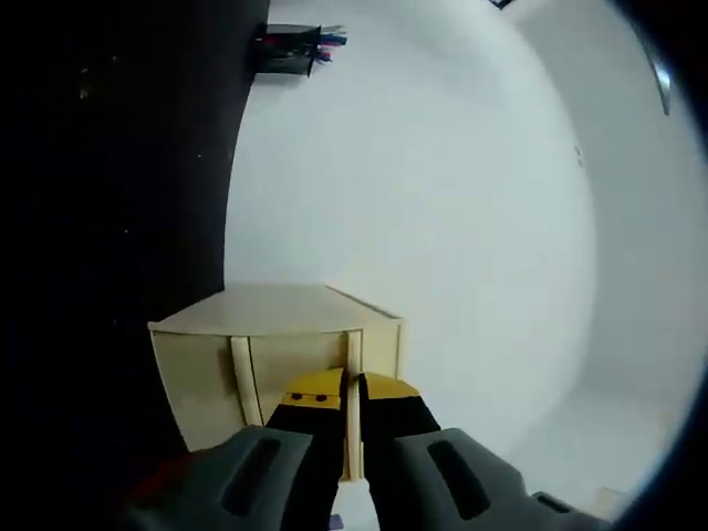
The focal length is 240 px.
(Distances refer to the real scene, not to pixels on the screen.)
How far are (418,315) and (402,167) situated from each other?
25.4 cm

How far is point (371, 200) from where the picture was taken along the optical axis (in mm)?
352

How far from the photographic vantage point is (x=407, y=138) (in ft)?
1.221

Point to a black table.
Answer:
(111,221)

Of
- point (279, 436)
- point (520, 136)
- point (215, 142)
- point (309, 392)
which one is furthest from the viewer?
point (520, 136)

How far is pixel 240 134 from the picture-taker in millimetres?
284

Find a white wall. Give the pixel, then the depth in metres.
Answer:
[443, 188], 0.396 metres

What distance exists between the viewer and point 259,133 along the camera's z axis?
0.963ft

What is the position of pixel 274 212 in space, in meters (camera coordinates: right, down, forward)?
(-0.116, -0.074, 0.308)

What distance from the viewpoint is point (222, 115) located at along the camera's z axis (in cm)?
18.8

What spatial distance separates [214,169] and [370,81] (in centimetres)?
34.1

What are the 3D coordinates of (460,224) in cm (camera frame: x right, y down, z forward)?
(19.5, -7.9, 41.0)

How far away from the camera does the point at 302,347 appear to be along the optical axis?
4.39 inches

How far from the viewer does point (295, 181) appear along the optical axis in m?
0.315

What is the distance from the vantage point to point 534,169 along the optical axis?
52.1 cm

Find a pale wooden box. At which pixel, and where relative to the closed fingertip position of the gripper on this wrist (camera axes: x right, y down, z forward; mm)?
(277, 354), offset (-38, -5, -17)

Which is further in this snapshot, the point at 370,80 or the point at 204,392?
the point at 370,80

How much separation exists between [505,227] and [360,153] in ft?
1.192

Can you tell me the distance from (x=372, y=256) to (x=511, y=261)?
14.01 inches

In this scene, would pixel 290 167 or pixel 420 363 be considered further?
pixel 420 363
